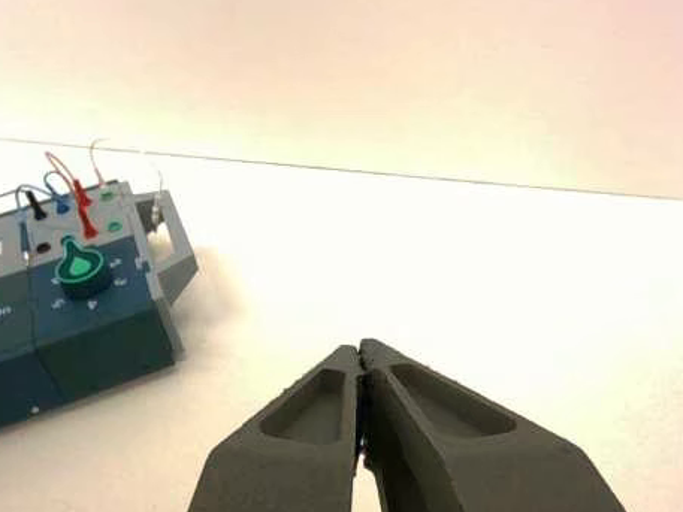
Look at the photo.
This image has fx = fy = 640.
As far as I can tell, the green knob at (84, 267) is 55.3 cm from the camera.
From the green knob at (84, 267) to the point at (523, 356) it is 40.6 cm.
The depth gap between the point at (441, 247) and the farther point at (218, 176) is 13.4 cm.
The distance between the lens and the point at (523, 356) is 59.5 cm.
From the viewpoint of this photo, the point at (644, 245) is 69.9 cm away.
